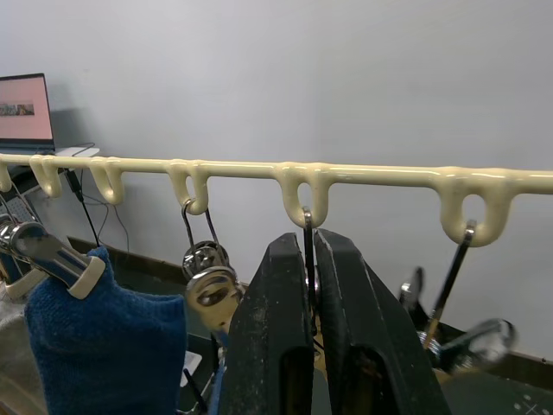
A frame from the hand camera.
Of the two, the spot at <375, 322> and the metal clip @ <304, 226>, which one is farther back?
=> The metal clip @ <304, 226>.
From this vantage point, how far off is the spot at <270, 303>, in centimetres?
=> 6.8 cm.
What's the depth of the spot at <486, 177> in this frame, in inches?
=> 4.1 in.
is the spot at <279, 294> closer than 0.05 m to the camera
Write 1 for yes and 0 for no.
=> 0
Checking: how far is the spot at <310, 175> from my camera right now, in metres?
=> 0.114 m.
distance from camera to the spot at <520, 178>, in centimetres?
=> 9.9 cm.
